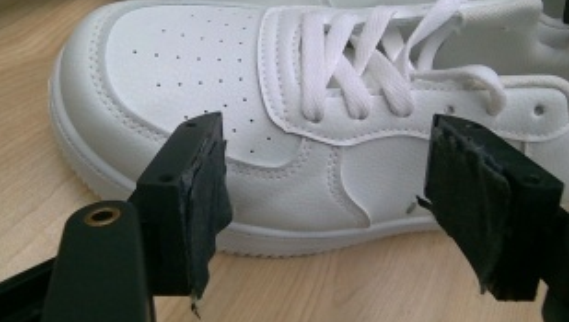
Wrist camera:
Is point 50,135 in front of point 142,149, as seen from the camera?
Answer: No
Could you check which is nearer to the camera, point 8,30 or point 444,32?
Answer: Point 444,32
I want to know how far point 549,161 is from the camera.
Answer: 6.1 in
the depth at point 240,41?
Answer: 5.9 in
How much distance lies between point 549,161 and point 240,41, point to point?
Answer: 5.1 in
